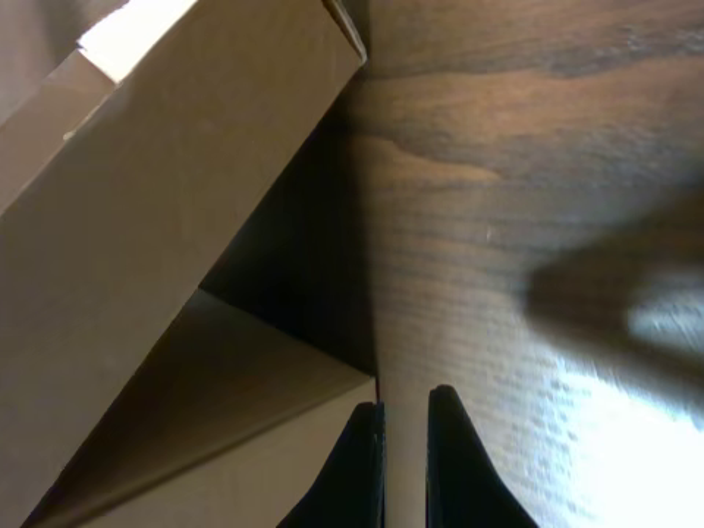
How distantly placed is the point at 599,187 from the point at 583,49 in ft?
0.084

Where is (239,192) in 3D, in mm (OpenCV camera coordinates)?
(-26, -16, 112)

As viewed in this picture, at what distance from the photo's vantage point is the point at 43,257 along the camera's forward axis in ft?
0.291

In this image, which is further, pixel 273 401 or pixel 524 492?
pixel 273 401

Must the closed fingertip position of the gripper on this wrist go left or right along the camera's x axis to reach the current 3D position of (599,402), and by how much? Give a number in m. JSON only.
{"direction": "right", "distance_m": 0.045}

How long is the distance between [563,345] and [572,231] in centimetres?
2.5

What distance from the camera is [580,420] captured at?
101 millimetres

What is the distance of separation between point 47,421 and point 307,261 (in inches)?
3.70

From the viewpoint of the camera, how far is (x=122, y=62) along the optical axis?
23.0cm

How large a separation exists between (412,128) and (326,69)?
0.085ft

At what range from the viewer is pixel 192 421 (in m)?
0.131

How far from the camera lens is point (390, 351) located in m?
0.147

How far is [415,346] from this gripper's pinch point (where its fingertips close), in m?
0.046

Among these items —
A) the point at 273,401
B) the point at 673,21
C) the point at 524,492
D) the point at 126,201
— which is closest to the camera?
the point at 673,21

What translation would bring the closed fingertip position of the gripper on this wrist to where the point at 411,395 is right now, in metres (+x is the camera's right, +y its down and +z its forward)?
(0.011, 0.006, 0.050)

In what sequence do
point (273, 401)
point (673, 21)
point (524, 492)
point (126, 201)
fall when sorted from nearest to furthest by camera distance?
point (673, 21), point (126, 201), point (524, 492), point (273, 401)

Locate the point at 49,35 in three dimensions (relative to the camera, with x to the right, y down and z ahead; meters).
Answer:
(-0.245, -0.185, 0.402)

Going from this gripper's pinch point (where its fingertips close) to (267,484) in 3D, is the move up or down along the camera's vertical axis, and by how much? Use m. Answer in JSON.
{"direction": "down", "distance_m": 0.026}

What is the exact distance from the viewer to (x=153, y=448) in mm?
120

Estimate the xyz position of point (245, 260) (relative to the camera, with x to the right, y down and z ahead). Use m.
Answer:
(-0.046, -0.002, 0.213)

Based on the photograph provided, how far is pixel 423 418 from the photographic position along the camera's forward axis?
0.467 feet

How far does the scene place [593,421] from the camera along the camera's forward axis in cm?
9.8

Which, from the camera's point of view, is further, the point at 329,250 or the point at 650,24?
the point at 329,250

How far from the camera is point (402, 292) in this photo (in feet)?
0.450

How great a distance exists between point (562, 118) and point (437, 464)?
6.8 centimetres

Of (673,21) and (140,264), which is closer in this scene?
(673,21)

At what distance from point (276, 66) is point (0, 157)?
21.4 centimetres
